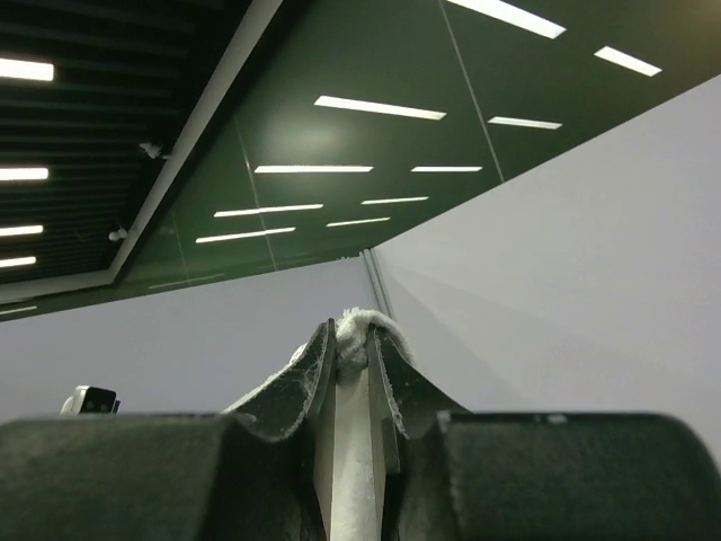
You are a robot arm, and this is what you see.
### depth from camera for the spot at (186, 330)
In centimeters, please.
93.0

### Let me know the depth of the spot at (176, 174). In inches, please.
99.7

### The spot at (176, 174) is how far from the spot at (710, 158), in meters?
2.498

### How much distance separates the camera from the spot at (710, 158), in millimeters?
616

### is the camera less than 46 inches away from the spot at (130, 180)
No.

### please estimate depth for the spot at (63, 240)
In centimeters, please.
306.6

